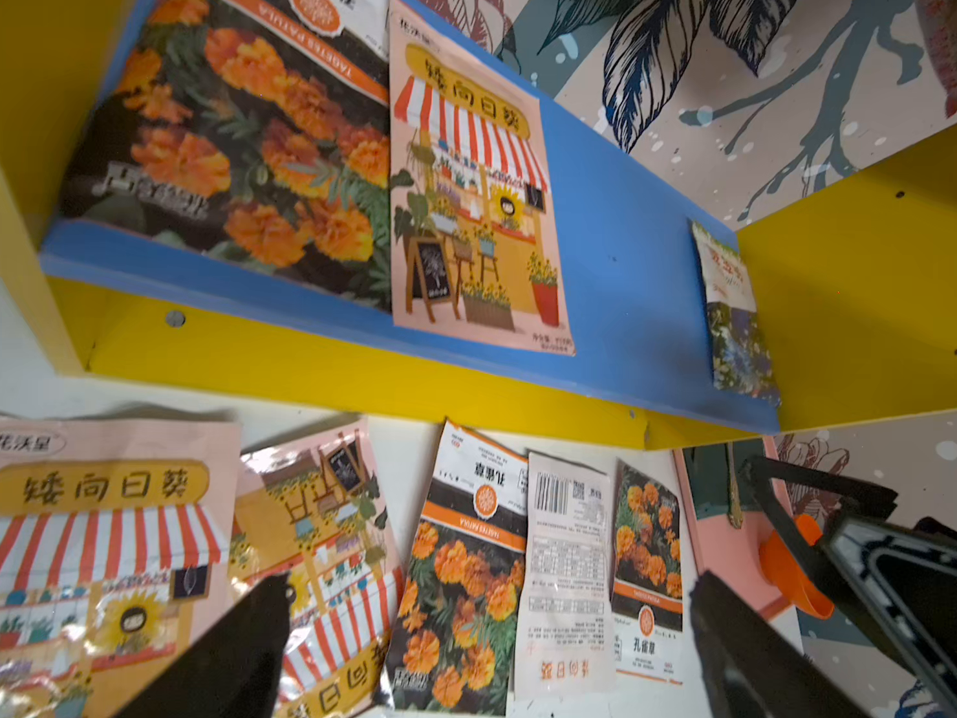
horizontal and vertical gripper correction for the marigold packet at column 453, row 640 = Left: 2.6 centimeters, down: 22.2 centimeters
TCP to the blue board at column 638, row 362 along tool axis = 18.7 centimeters
jaw tips to the marigold packet at column 453, row 640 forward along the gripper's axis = 12.2 centimeters
side offset from the gripper to the blue board = Right: 9.6 centimeters
